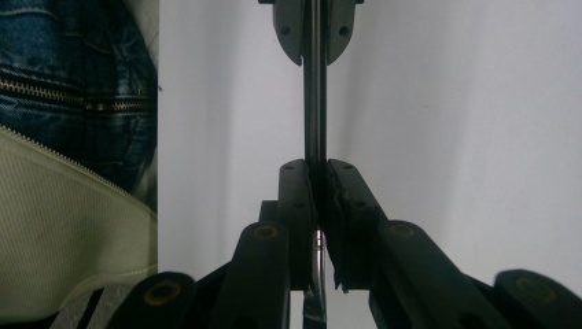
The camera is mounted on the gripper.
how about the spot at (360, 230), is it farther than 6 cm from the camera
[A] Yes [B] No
A
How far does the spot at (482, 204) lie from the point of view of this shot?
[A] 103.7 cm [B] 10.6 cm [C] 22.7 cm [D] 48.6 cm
C
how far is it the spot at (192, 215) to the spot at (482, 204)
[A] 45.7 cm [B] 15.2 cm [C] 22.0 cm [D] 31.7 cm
C
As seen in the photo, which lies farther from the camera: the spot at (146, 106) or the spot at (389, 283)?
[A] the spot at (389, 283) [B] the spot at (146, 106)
B
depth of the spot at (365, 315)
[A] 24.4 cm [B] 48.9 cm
A
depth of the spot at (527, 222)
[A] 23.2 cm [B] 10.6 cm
A
